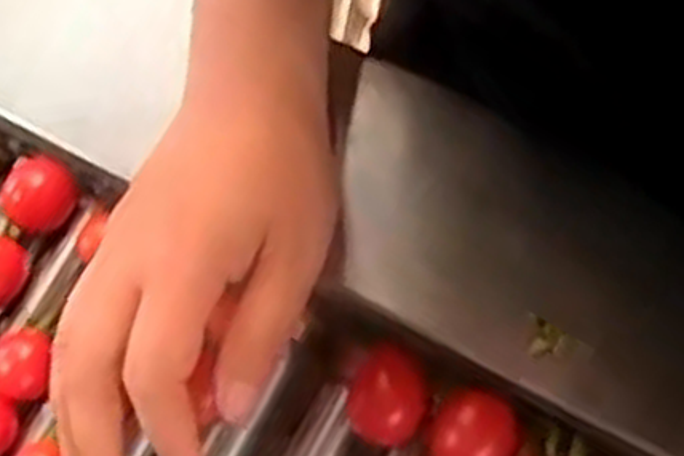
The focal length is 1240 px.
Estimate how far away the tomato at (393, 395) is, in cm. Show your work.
Edges: (388, 343), (388, 448)
True size ≈ 3.7 cm
Apparent size = 448 - 343 = 105 px
Distance from the camera = focal length * true size / apparent size = 1240 * 3.7 / 105 = 43.7 cm
